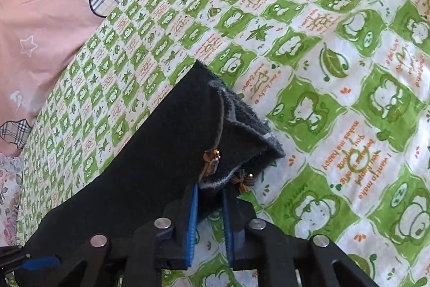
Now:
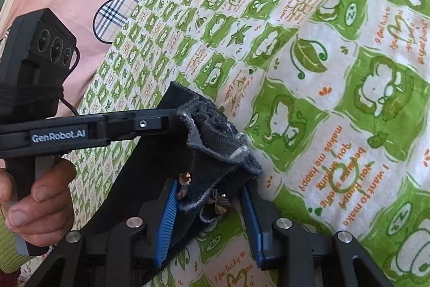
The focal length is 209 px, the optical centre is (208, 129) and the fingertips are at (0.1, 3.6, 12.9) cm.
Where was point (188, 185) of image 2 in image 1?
[217, 161]
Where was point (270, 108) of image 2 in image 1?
[296, 101]
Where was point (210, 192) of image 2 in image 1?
[237, 171]
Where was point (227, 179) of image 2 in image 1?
[255, 159]
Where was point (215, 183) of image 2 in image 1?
[243, 163]
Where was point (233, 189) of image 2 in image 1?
[259, 169]
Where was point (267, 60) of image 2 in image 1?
[291, 59]
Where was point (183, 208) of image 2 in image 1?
[210, 185]
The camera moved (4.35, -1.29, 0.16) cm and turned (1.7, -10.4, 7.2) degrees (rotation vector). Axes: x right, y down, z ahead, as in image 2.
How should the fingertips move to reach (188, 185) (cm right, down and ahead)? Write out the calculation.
In image 1: (217, 161)
Lens distortion: small
With the camera's turn undone = (217, 161) rotated by (-1.7, 10.4, -7.2) degrees = (260, 164)
Parallax in x = 260 − 188 = 72 px
Pixels from centre = 260 − 208 = 52 px
Depth = (focal length × move right − pixels from centre × move ahead) / parallax = (209 × 4.35 − 52 × 0.16) / 72 = (909.15 − 8.32) / 72 = 900.83 / 72 = 12.5 cm
Right of the camera = (x − centre x) × depth / focal length = (188 − 208) × 12.5 / 209 = -1.2 cm
Down from the camera = (y − centre y) × depth / focal length = (185 − 129) × 12.5 / 209 = 3.3 cm
Offset = (right, down, depth) − fingertips = (-1.2, 3.3, 12.5) − (0.1, 3.6, 12.9) = (-1.3, -0.3, -0.4) cm
Would the fingertips close on that exact spot? yes
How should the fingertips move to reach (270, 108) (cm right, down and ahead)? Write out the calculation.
In image 1: (296, 101)
Lens distortion: small
With the camera's turn undone = (296, 101) rotated by (-1.7, 10.4, -7.2) degrees = (340, 90)
Parallax in x = 340 − 270 = 70 px
Pixels from centre = 340 − 208 = 132 px
Depth = (focal length × move right − pixels from centre × move ahead) / parallax = (209 × 4.35 − 132 × 0.16) / 70 = (909.15 − 21.12) / 70 = 888.03 / 70 = 12.7 cm
Right of the camera = (x − centre x) × depth / focal length = (270 − 208) × 12.7 / 209 = 3.8 cm
Down from the camera = (y − centre y) × depth / focal length = (108 − 129) × 12.7 / 209 = -1.3 cm
Offset = (right, down, depth) − fingertips = (3.8, -1.3, 12.7) − (0.1, 3.6, 12.9) = (3.7, -4.9, -0.2) cm
Would the fingertips close on that exact spot? no
